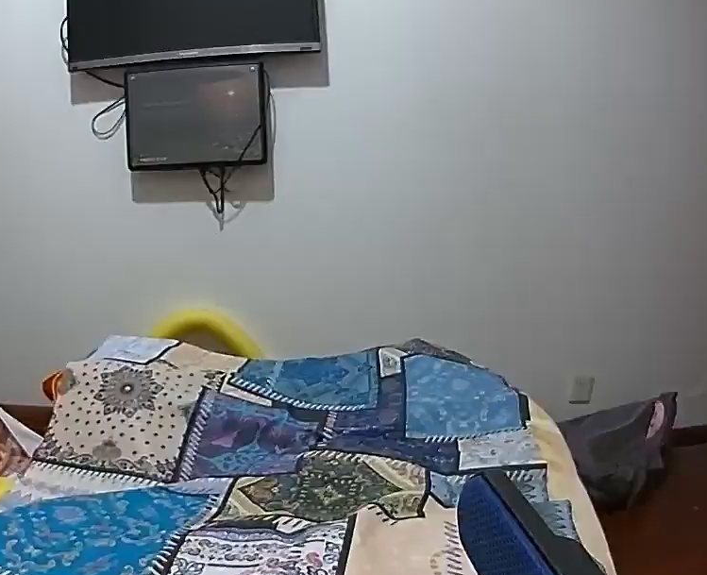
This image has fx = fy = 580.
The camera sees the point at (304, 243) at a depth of 66.5 inches.
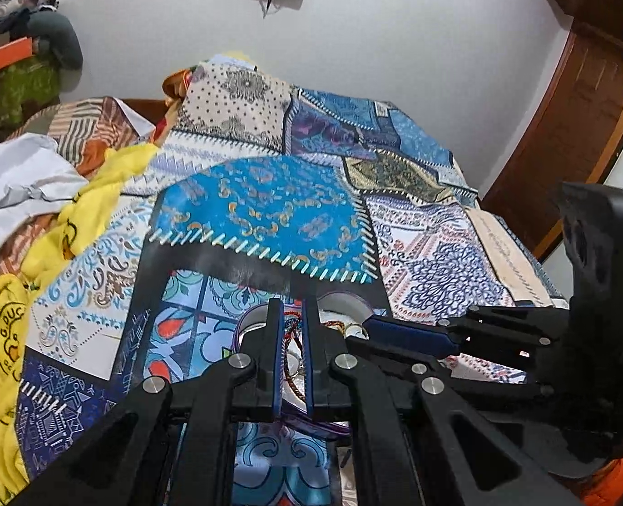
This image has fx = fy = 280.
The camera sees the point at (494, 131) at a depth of 64.7 inches.
